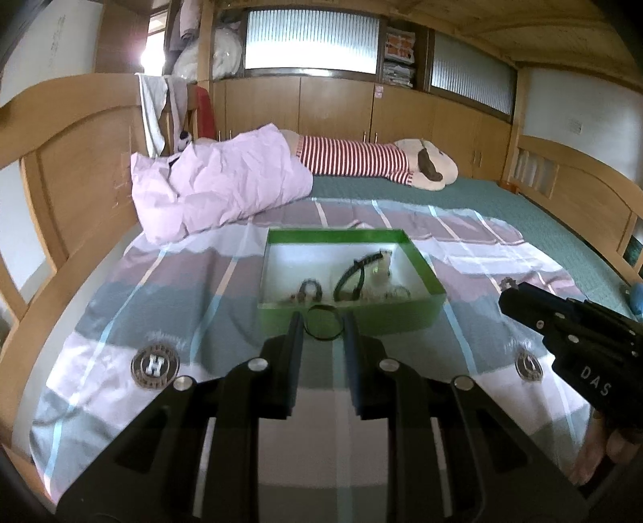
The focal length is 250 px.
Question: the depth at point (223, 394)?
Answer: The camera is 59 mm from point (223, 394).

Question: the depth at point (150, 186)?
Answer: The camera is 509 mm from point (150, 186).

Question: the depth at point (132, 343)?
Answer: The camera is 289 mm from point (132, 343).

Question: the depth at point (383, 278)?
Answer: The camera is 452 mm from point (383, 278).

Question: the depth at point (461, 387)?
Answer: The camera is 60 mm from point (461, 387).

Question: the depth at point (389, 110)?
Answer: The camera is 1133 mm from point (389, 110).

